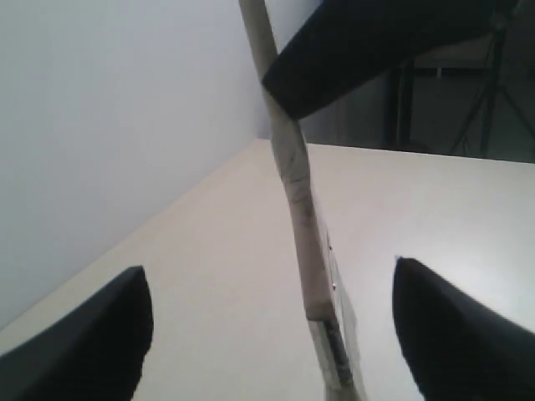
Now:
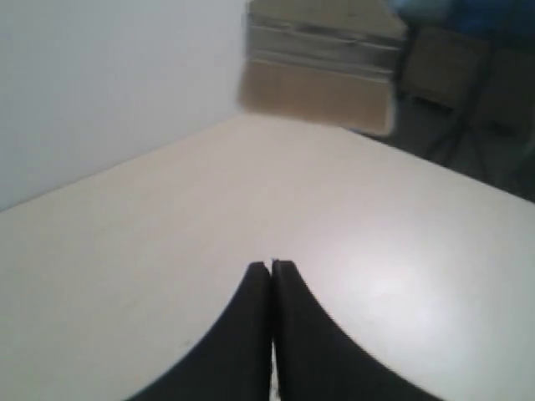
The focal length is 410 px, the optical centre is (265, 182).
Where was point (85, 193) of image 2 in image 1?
[27, 324]
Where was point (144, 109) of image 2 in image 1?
[75, 212]
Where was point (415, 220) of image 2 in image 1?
[406, 237]
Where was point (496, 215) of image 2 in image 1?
[505, 198]
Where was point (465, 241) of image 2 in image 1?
[468, 245]
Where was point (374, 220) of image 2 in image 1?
[355, 252]
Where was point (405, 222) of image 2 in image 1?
[392, 244]
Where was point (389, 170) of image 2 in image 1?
[372, 182]
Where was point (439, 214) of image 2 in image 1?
[434, 219]
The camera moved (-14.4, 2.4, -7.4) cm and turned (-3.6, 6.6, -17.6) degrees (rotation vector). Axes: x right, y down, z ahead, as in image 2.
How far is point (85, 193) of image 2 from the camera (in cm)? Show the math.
Match in image 1: (27, 324)
Lens distortion: small
Without the rotation = (27, 324) rotated by (3.6, -6.6, 17.6) degrees = (-67, 216)
Parallax in x = -67 − 85 = -152 px
Pixels from centre = -67 − 265 = -332 px
Depth = (focal length × move right − pixels from centre × move ahead) ÷ parallax = (410 × (-14.4) − (-332) × (-7.4)) ÷ (-152) = (-5904 − 2456.8) ÷ (-152) = -8360.8 ÷ (-152) = 55.0 cm
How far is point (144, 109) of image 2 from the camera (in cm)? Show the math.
Match in image 1: (75, 212)
Lens distortion: small
Without the rotation = (75, 212) rotated by (3.6, -6.6, 17.6) degrees = (18, 117)
Parallax in x = 18 − 144 = -126 px
Pixels from centre = 18 − 265 = -247 px
Depth = (focal length × move right − pixels from centre × move ahead) ÷ parallax = (410 × (-14.4) − (-247) × (-7.4)) ÷ (-126) = (-5904 − 1827.8) ÷ (-126) = -7731.8 ÷ (-126) = 61.4 cm
